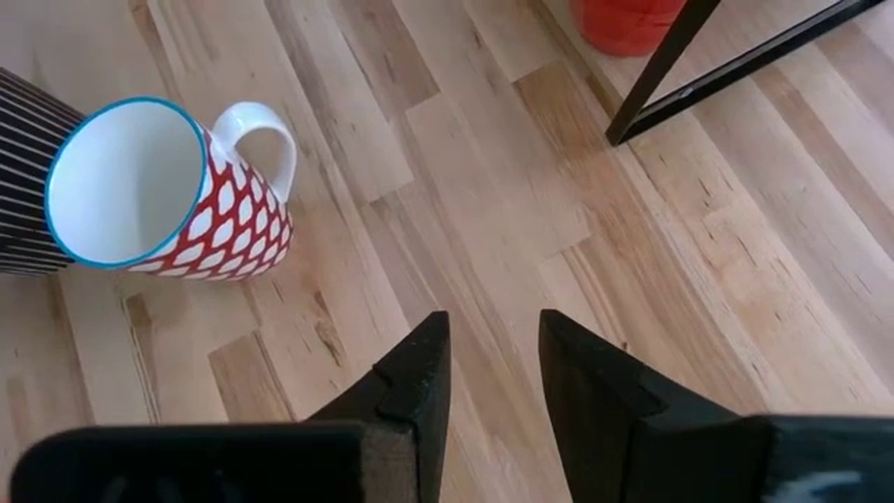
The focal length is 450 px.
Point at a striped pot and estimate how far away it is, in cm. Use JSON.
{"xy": [38, 120], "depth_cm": 27.6}
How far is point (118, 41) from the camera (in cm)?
36.4
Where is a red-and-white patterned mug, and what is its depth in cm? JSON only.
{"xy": [162, 207], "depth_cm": 24.9}
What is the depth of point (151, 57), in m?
0.356
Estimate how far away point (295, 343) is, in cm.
29.3
